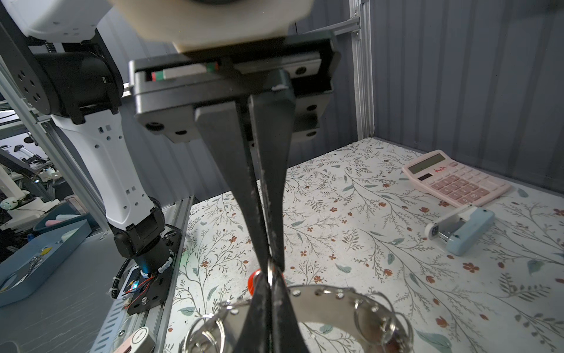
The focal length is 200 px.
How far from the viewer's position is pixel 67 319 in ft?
1.300

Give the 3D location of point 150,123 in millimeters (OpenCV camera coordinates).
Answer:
(-57, -21, 93)

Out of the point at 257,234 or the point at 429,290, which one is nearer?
the point at 257,234

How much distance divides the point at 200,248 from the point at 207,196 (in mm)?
304

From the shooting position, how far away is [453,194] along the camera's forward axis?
39.1cm

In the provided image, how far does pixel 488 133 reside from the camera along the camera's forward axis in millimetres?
450

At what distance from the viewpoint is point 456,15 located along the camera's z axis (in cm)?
43.8

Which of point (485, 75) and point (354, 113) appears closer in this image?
point (485, 75)

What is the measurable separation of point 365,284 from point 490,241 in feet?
0.682

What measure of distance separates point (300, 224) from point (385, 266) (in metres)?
0.186

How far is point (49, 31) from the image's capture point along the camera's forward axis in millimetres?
211

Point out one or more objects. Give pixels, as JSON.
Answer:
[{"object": "keyring", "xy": [323, 294]}]

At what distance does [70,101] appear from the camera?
253 mm

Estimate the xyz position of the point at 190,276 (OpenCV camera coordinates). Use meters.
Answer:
(-0.168, 0.203, 0.411)

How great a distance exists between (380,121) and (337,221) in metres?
0.510

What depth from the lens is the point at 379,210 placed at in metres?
0.430

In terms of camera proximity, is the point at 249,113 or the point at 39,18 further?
the point at 39,18

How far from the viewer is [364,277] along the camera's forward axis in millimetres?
315
